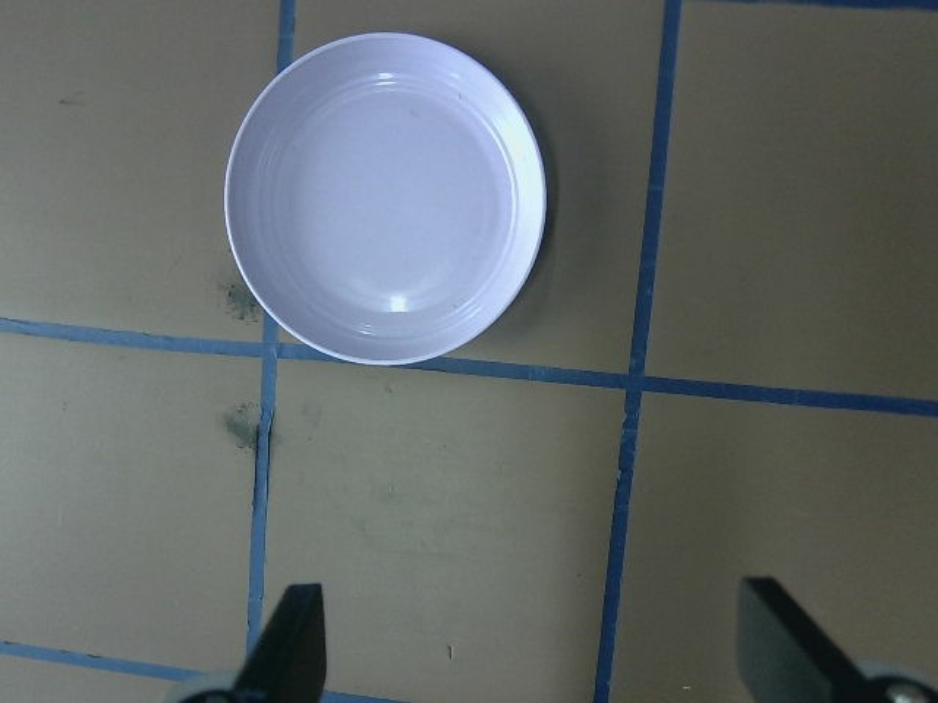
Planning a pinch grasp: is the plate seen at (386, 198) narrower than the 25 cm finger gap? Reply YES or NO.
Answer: YES
